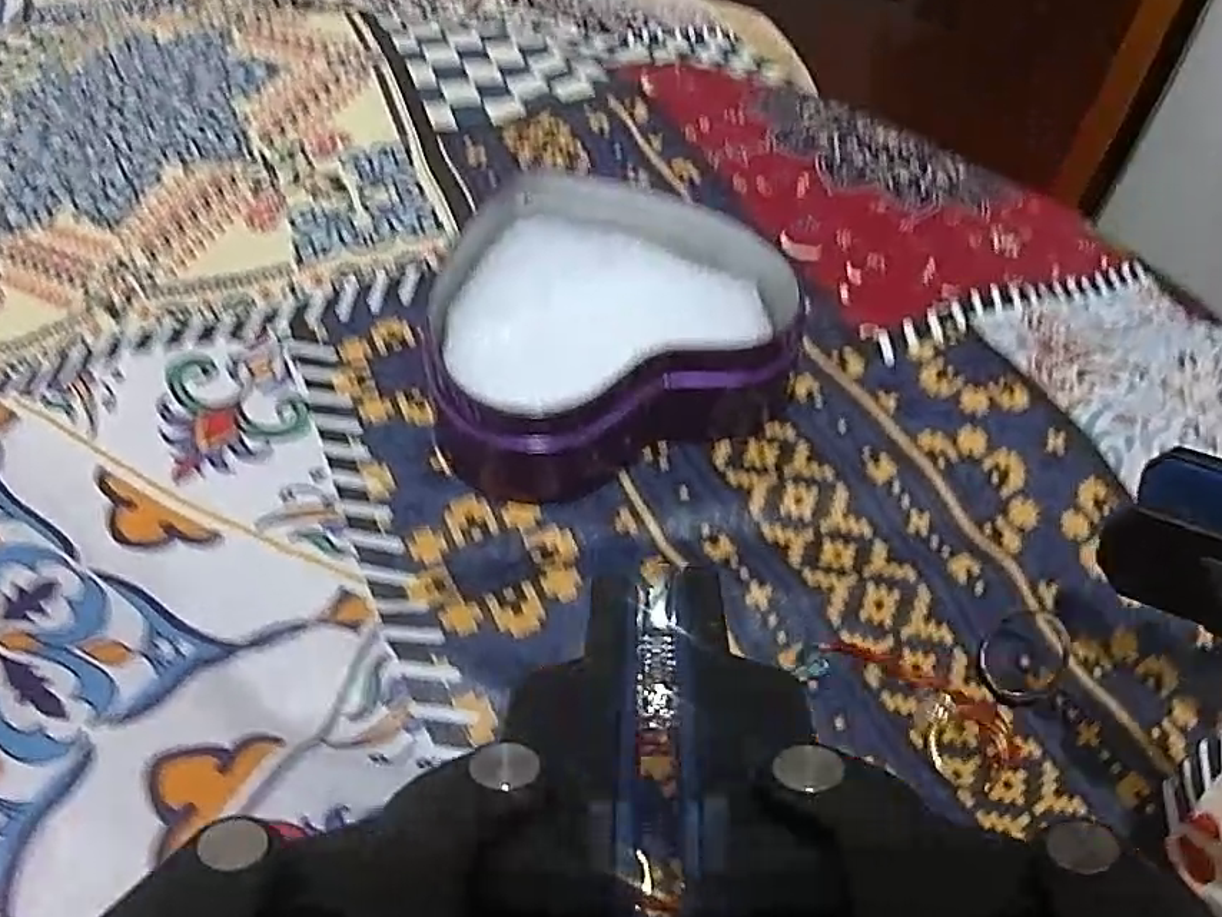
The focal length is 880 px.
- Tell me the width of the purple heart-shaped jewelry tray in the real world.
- approx. 9.3 cm
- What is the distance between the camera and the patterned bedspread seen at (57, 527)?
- approx. 17.8 cm
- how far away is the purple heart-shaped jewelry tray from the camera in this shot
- approx. 21.4 cm
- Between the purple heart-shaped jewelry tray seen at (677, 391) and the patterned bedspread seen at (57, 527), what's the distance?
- approx. 16.0 cm
